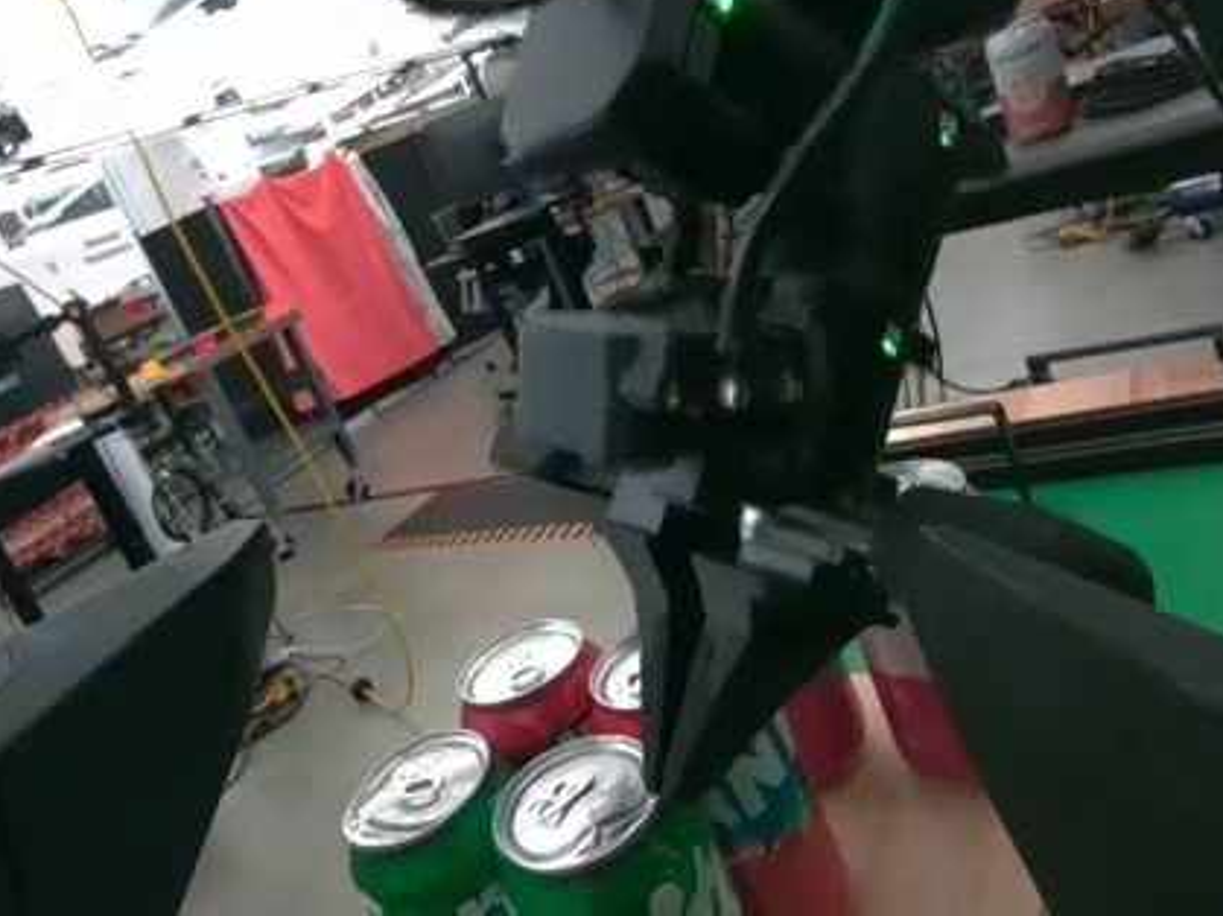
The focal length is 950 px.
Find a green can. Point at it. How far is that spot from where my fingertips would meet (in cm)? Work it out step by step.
Where the fingertips would meet: pixel (594, 564), depth ≈ 11.0 cm
Green can: pixel (605, 853), depth ≈ 25.4 cm
Forward = object depth - fingertip depth = 25.4 - 11.0 = 14.4 cm
Right of the fingertips ≈ 1.6 cm
Down from the fingertips ≈ 10.3 cm
Straight-line distance = sqrt(forward^2 + right^2 + down^2) = sqrt(14.4^2 + 1.6^2 + 10.3^2) = 17.8 cm
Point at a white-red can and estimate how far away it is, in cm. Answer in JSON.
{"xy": [1040, 83], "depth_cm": 96.9}
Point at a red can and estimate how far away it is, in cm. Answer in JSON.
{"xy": [529, 672], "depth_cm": 36.3}
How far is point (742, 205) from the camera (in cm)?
23.8
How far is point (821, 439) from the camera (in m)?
0.241
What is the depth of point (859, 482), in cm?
24.7
